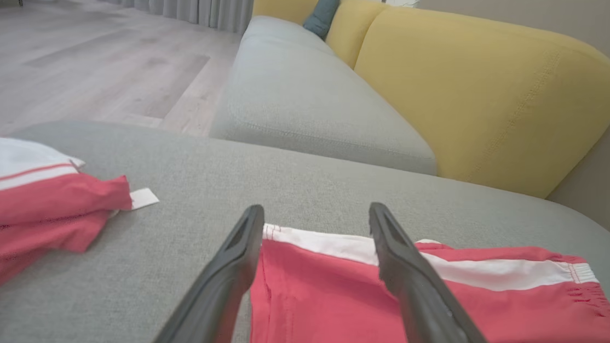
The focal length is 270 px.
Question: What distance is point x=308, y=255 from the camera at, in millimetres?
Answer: Around 206 millimetres.

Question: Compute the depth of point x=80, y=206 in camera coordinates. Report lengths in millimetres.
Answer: 195 millimetres.

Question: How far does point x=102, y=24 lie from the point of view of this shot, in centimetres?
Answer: I'd say 217.6 centimetres.

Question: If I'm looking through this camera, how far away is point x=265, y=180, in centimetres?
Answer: I'd say 32.2 centimetres.

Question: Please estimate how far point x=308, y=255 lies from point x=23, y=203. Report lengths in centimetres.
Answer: approx 19.8 centimetres

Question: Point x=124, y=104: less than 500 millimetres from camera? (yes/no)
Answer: No.

